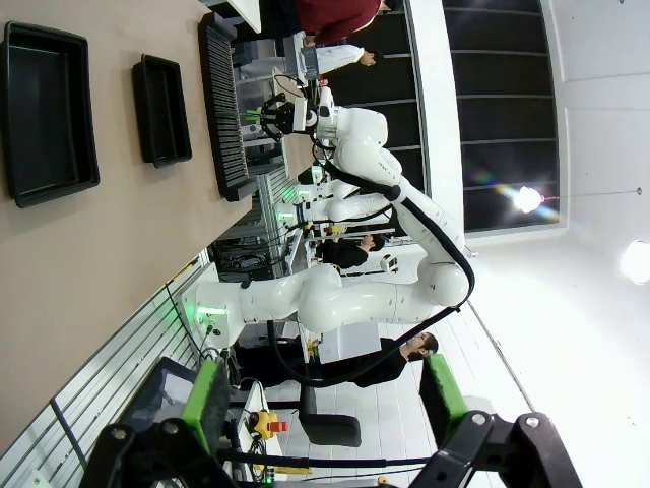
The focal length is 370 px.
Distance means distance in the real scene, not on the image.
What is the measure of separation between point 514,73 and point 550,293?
3154 millimetres

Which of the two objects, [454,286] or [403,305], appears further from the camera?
[403,305]

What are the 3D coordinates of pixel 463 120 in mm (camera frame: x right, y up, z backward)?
(1956, 1815, -4707)

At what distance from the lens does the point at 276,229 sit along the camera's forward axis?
1946 mm

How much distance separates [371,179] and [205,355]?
25.14 inches

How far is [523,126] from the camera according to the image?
4.623 meters

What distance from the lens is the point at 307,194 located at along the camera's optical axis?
2.520m

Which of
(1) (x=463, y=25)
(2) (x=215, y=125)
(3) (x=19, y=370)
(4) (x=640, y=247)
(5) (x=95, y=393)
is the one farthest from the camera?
(1) (x=463, y=25)

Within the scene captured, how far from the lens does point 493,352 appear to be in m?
3.038

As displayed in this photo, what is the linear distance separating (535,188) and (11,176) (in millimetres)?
5868

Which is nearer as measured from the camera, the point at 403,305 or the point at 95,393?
the point at 95,393

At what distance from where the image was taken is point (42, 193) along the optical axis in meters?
0.288

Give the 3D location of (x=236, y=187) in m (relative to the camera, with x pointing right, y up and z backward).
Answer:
(-0.219, 0.152, -0.878)

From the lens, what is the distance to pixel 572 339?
2.834 meters

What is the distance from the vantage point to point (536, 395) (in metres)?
2.425

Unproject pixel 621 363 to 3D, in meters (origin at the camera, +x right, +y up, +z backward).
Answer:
(2.580, -0.993, -2.329)

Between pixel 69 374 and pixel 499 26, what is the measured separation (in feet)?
19.049

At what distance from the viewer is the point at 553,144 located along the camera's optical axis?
4636 mm

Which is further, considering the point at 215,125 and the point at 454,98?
the point at 454,98

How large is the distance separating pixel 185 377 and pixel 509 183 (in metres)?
5.319

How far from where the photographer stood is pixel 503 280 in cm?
401.2

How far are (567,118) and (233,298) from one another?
5384 mm

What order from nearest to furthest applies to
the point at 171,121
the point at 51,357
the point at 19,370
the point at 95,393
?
the point at 19,370 → the point at 51,357 → the point at 95,393 → the point at 171,121
